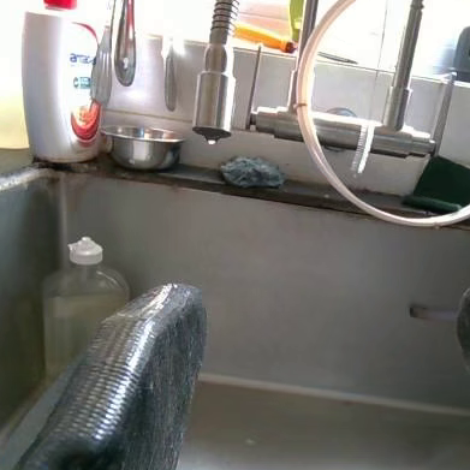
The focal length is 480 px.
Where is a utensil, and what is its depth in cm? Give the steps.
Location: (136, 148)
Edge pixels: (110, 146), (179, 151)
Apparent span = sqrt((179 - 110)^2 + (151 - 146)^2) = 69 px
True span ≈ 6.7 cm
Depth = focal length * true span / apparent span = 480 * 6.7 / 69 = 46.6 cm
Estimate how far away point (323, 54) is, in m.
0.510
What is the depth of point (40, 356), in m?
0.479
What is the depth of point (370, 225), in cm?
48.9
